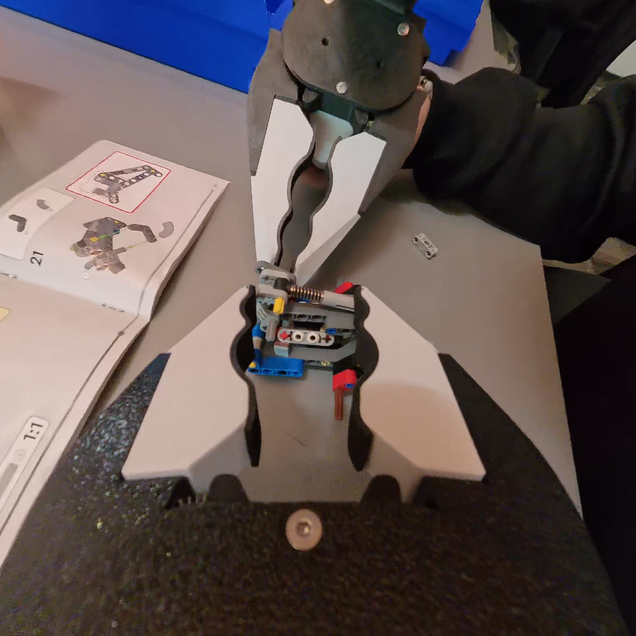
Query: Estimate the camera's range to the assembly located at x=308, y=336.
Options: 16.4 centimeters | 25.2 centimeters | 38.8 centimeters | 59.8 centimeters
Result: 16.4 centimeters
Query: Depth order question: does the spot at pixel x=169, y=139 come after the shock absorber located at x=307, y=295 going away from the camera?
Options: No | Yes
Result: Yes
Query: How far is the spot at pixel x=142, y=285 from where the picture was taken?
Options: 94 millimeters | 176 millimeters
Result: 176 millimeters
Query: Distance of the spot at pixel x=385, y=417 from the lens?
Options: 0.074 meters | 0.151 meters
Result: 0.074 meters
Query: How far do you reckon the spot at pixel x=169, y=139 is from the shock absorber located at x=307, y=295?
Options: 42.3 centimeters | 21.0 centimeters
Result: 21.0 centimeters
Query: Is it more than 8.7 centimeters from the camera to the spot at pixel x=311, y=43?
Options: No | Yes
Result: Yes
